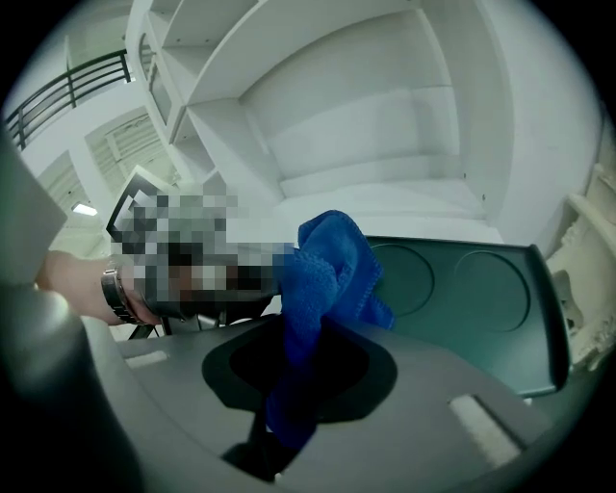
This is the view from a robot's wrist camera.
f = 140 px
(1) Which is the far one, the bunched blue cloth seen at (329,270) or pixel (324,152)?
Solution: pixel (324,152)
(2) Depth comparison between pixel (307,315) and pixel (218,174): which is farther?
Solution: pixel (218,174)
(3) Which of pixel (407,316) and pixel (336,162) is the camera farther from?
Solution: pixel (336,162)
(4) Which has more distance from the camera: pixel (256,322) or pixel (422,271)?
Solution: pixel (422,271)
